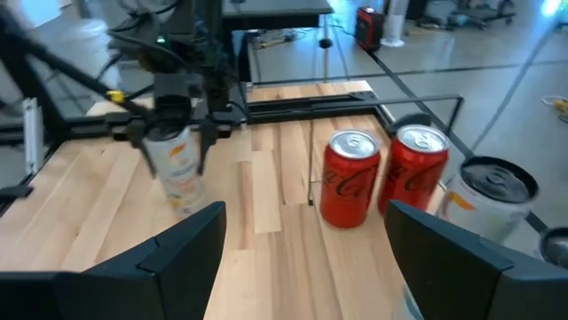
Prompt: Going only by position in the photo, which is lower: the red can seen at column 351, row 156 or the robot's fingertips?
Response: the robot's fingertips

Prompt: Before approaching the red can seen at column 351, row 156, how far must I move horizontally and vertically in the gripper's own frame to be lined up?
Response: right: 64 mm, down: 47 mm

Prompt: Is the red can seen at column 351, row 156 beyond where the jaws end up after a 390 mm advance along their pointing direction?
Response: no

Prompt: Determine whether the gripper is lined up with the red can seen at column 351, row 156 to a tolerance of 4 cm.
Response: no

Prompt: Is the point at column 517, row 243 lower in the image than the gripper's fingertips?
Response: yes

